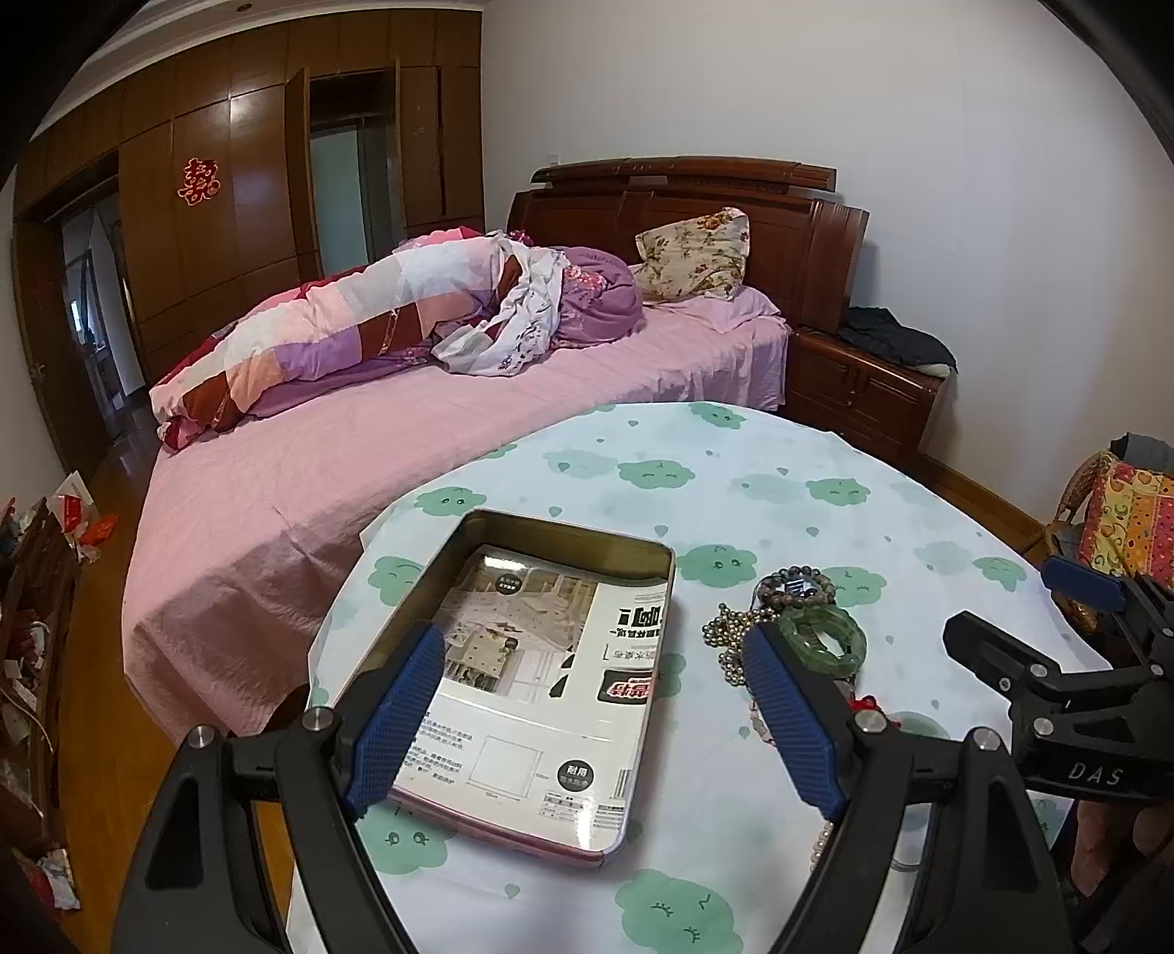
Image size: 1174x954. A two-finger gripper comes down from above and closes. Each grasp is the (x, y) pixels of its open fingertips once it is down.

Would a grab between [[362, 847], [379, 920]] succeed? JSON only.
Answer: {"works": false, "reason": "misses"}

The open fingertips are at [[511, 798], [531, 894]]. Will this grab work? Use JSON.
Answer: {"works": true}

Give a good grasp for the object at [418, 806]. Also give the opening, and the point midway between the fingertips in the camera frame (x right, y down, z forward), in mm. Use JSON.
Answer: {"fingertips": [[515, 809], [531, 884]], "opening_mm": 41, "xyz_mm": [-32, 161, 167]}

